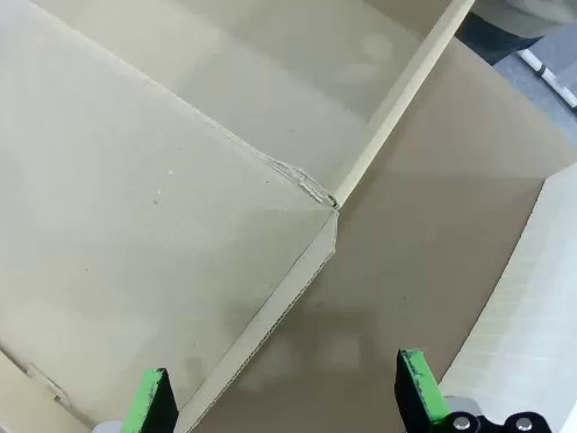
Query: Looking at this photo, what's the depth of point x=387, y=26 in mm?
Result: 322 mm
Query: how much farther is point x=488, y=179 compared to point x=248, y=247
(Unit: mm)
Result: 145 mm
Query: How far away from the viewer does point x=293, y=129 sit in mm?
Result: 293 mm
Query: What distance is point x=383, y=164 from the camera at in mm?
Result: 298 mm
Query: What's the depth of point x=448, y=423 in this frame in mm?
Result: 90 mm
Query: Point x=293, y=129 and point x=387, y=26: distance in mm?
Result: 130 mm
Query: i need the depth for point x=543, y=108
(Unit: mm)
Result: 1403 mm
Query: Between point x=448, y=423 and point x=543, y=108, what's the distance in mm?
Result: 1693 mm
